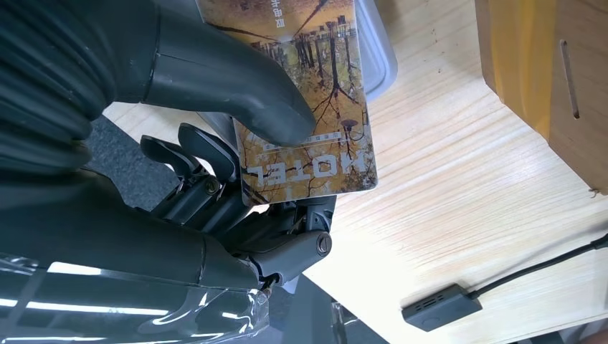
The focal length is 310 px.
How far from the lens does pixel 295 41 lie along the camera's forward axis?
0.12m

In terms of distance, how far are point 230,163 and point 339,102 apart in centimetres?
5.9

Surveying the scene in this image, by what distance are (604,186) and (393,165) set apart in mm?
115

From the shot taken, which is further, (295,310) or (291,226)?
(295,310)

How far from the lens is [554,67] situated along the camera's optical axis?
0.342 feet

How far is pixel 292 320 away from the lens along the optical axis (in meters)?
1.41

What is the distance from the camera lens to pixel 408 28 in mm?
150

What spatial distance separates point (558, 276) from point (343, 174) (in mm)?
360

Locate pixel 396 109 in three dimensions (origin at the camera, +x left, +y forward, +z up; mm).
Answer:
(-55, 180, 39)

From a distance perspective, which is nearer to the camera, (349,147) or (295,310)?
(349,147)

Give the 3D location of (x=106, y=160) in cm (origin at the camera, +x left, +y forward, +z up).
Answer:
(59.7, 93.0, 4.6)

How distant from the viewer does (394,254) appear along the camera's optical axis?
0.28m

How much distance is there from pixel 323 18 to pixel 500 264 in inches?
12.03

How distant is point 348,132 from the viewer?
4.85 inches

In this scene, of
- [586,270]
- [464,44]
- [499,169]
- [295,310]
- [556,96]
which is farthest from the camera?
[295,310]

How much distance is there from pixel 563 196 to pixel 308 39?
0.835ft

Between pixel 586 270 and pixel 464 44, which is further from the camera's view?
pixel 586 270

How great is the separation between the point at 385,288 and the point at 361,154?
231 mm

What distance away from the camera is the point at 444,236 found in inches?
10.45

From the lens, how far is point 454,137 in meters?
0.20

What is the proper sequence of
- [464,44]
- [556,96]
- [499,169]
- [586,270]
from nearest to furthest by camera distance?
[556,96]
[464,44]
[499,169]
[586,270]

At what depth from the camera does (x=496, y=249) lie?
28.7 centimetres

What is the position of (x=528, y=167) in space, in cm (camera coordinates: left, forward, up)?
(-16.2, 22.1, 0.6)
